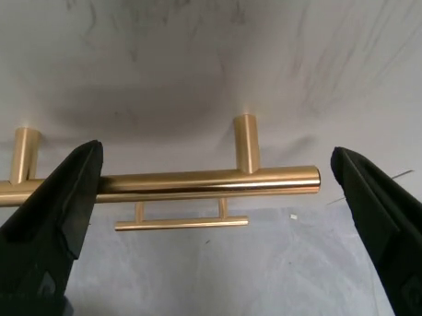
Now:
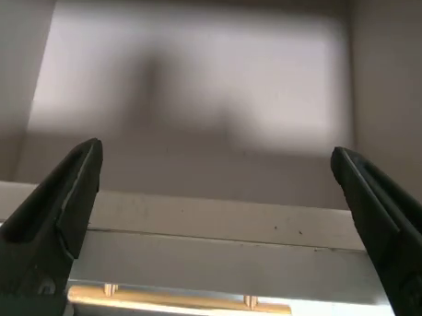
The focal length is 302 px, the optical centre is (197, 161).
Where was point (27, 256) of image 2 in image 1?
on the gripper
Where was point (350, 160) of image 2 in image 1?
on the gripper
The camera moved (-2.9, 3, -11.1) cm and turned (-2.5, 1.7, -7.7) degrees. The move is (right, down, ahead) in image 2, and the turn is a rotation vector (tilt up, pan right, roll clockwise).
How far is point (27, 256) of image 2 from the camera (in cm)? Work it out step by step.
Same point in image 1: it moves with the camera, so can't triangulate
Depth: about 7.0 cm
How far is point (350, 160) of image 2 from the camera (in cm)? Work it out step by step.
Same point in image 1: it moves with the camera, so can't triangulate
Depth: about 11.1 cm
